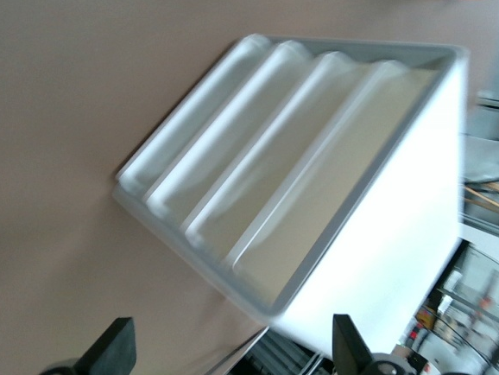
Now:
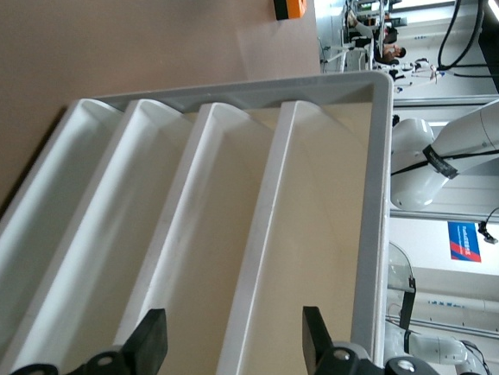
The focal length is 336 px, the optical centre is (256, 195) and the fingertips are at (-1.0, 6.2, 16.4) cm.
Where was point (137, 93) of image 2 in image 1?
[293, 37]
